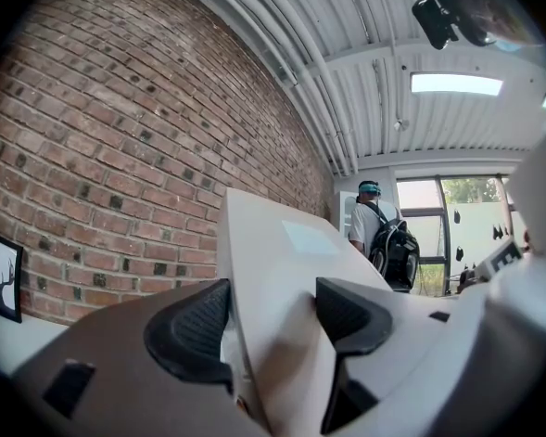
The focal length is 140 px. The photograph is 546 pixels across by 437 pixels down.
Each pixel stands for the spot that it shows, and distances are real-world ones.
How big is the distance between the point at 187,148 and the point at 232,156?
0.746 ft

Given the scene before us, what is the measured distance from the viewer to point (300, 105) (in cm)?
122.4

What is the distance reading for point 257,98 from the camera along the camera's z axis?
30.63 inches

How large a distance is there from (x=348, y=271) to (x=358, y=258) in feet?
0.141

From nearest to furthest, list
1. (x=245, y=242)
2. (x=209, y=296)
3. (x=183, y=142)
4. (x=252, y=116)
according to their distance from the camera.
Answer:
1. (x=209, y=296)
2. (x=245, y=242)
3. (x=183, y=142)
4. (x=252, y=116)

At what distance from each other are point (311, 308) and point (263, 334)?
4.1 centimetres

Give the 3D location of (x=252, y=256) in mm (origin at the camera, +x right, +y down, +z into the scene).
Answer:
(-15, 29, 105)

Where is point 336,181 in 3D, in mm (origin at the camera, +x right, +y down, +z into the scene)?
(1238, -723, 2553)

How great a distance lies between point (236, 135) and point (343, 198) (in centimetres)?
147.6

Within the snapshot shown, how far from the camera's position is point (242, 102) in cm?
67.6

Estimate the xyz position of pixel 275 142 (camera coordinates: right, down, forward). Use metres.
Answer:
(0.020, -0.564, 0.955)

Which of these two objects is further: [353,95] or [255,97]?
[353,95]

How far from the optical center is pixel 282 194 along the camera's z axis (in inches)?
40.01

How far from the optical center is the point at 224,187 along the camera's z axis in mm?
616

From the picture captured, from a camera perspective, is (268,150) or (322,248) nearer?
(322,248)

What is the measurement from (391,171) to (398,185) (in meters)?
0.383

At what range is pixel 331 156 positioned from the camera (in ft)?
6.260

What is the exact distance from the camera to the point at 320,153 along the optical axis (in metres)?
1.907

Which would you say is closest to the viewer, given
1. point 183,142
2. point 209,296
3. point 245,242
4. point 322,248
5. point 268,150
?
point 209,296

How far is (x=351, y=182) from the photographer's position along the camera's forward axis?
7.805 ft

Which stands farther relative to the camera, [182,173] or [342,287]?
[182,173]

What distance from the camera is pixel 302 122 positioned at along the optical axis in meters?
1.424

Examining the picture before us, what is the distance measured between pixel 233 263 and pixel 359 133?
2.560 m
